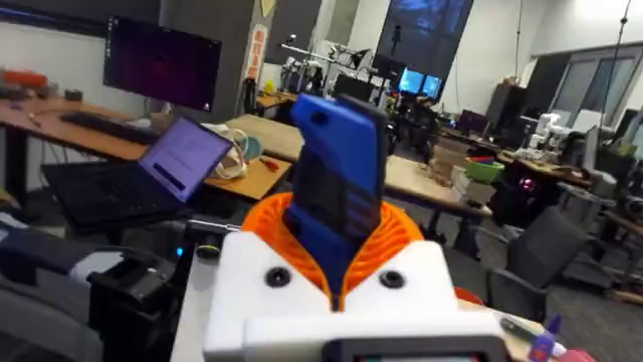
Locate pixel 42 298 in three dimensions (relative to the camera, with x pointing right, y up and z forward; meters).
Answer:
(-0.294, -0.127, 0.381)

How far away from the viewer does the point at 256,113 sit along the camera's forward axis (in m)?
3.980

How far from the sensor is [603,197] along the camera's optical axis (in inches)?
138.29

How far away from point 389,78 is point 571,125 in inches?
101.39

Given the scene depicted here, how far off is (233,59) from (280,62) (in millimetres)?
2560

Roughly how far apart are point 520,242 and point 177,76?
1.989 m

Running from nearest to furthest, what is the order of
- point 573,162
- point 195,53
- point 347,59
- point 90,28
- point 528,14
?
point 195,53, point 90,28, point 573,162, point 347,59, point 528,14

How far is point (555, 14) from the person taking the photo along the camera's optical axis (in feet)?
19.427

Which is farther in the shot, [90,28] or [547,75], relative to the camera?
[547,75]

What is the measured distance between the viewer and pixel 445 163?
258.3cm

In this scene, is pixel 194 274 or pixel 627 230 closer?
pixel 194 274

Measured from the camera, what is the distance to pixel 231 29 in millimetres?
2653

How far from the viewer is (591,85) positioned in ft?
16.160

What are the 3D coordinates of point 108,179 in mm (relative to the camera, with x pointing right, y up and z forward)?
(-559, -10, 942)

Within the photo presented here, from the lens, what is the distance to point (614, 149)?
381.3 cm

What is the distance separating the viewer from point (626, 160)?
361.5 centimetres

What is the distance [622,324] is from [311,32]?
4710 mm

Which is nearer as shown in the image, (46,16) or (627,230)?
(46,16)

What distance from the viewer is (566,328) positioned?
246.0 cm

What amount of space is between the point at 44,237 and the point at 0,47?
1.874m

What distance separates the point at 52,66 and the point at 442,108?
562.3 centimetres

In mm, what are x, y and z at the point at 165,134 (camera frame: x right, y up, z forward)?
(-479, 123, 1093)

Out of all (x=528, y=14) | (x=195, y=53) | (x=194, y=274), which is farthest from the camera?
(x=528, y=14)
